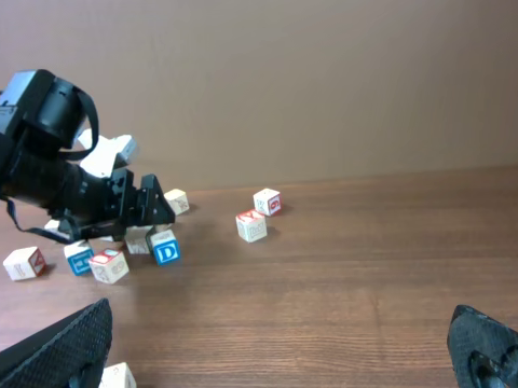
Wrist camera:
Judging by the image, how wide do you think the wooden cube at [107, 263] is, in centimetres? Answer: 4.0cm
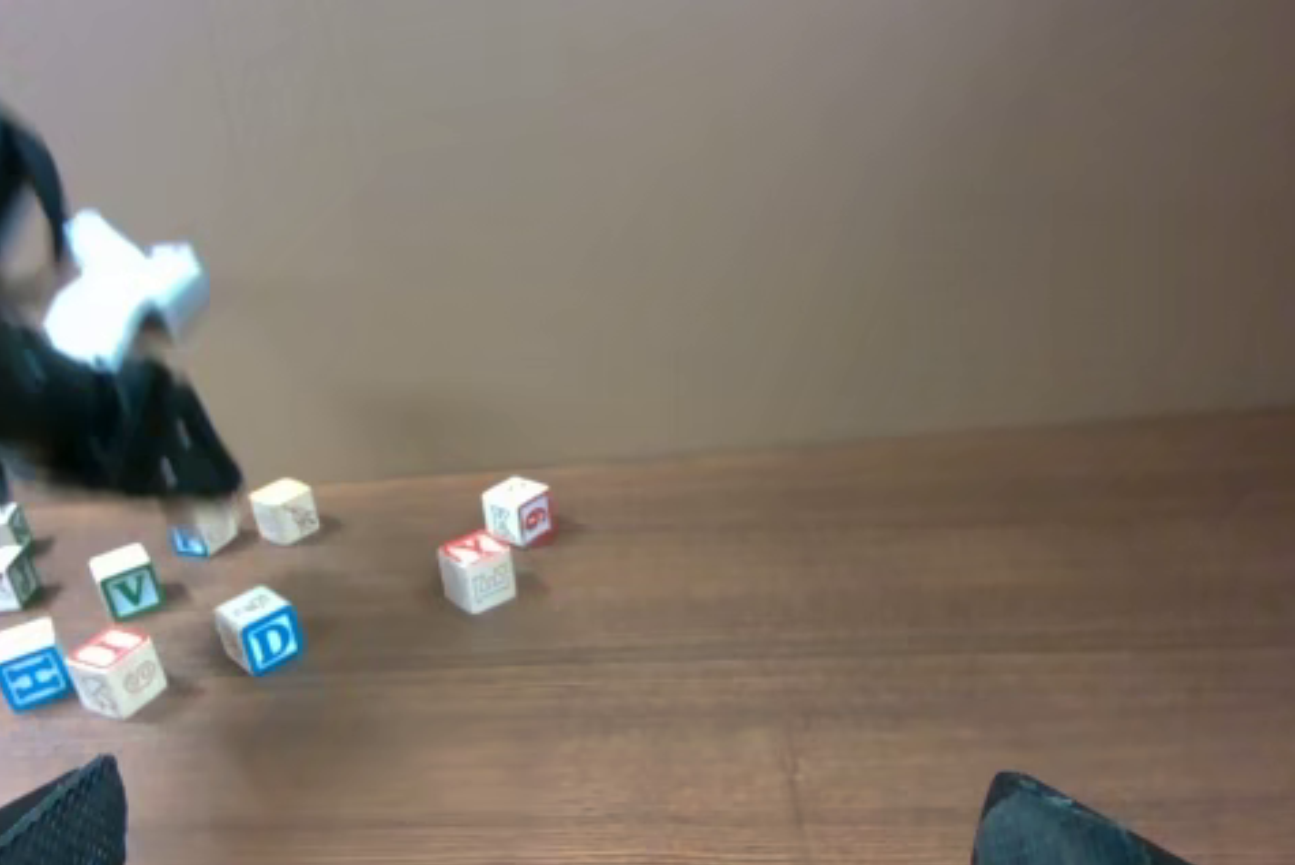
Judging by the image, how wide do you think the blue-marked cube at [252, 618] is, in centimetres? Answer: 3.8cm
